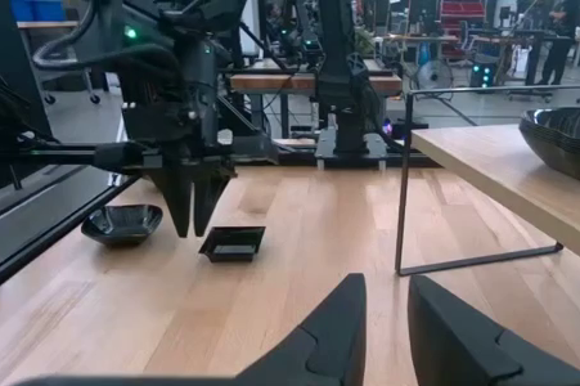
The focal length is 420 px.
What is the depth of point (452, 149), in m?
0.346
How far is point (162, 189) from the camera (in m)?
0.429
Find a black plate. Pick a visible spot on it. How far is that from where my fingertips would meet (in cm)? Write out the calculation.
Where the fingertips would meet: pixel (390, 300), depth: about 10.9 cm
Black plate: pixel (118, 225), depth: about 53.7 cm
Ahead = object depth - fingertip depth = 53.7 - 10.9 = 42.8 cm
Right of the fingertips: about -30.7 cm
Down from the fingertips: about -2.3 cm
Straight-line distance = sqrt(ahead^2 + right^2 + down^2) = sqrt(42.8^2 + (-30.7)^2 + (-2.3)^2) = 52.7 cm
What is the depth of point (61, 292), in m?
0.433
